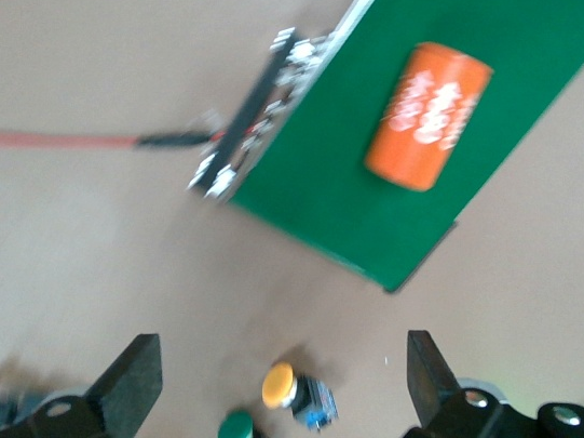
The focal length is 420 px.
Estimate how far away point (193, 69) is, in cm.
31.2
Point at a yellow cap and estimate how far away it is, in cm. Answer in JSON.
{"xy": [280, 383], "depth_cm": 39.9}
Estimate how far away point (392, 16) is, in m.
0.252
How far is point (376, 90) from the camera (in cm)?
26.8
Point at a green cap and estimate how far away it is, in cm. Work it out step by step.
Pixel: (238, 423)
Edges: (221, 423), (253, 423)
Apparent span = 253 - 221 = 32 px
Real span ≈ 3.4 cm
Distance from the camera = focal length × real span / apparent span = 420 × 3.4 / 32 = 44.6 cm
